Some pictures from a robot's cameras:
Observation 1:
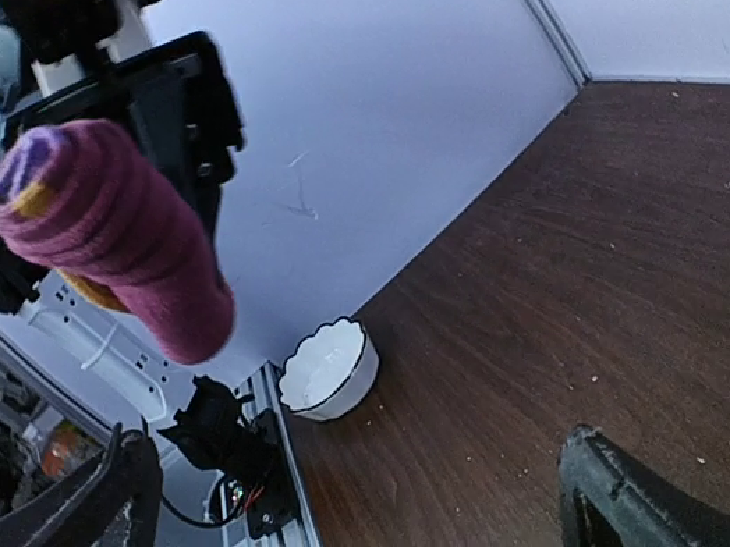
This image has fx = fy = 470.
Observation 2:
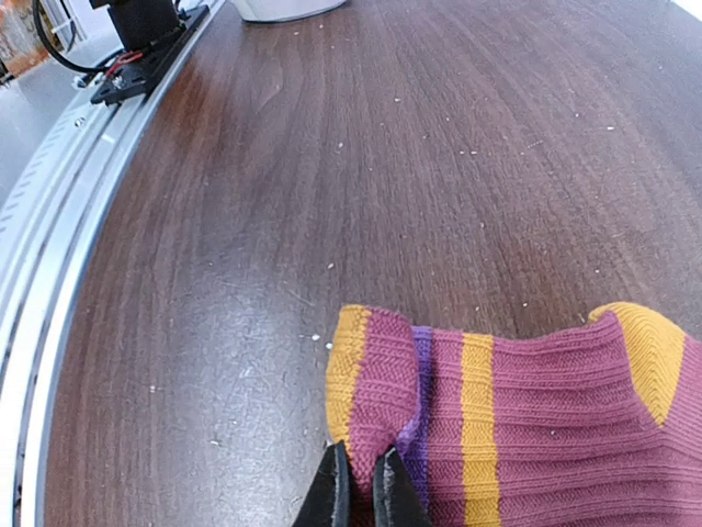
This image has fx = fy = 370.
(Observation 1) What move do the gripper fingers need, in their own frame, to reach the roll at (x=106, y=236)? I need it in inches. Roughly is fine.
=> left 2 inches / up 2 inches / forward 1 inch
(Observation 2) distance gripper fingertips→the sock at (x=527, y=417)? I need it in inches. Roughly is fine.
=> 2 inches
